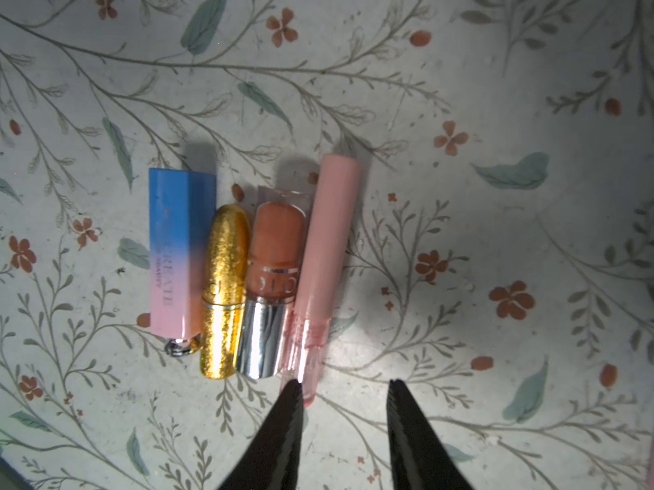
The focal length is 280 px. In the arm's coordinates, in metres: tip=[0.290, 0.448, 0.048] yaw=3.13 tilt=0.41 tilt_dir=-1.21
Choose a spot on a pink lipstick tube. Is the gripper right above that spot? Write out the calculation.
Pink lipstick tube: at (340, 169)
Spot straight below the gripper: (362, 350)
Error right in the picture ≈ -0.008 m
Error up in the picture ≈ 0.075 m
Picture right, in the arm's axes = (cos(yaw), sin(yaw)) = (cos(3.13), sin(3.13)) = (-1.000, 0.012)
Picture up, in the arm's axes = (-sin(yaw), cos(yaw)) = (-0.012, -1.000)
Move = error right × picture right + error up × picture up = -0.008 × (-1.000, 0.012) + 0.075 × (-0.012, -1.000) = (0.007, -0.075) m
Target = tip + move = (0.290, 0.448) + (0.007, -0.075) = (0.297, 0.373) m
Length of the move = √(0.007² + (-0.075)²) = 0.075 m
Lined up (within 0.02 m)? 0.075 ≥ 0.02, so no
